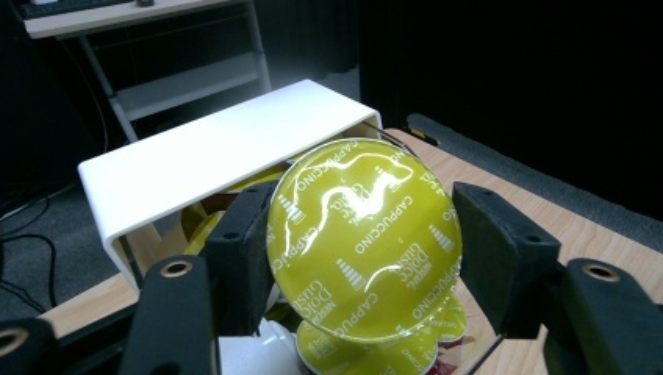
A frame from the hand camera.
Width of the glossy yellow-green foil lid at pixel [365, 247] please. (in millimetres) 45 mm
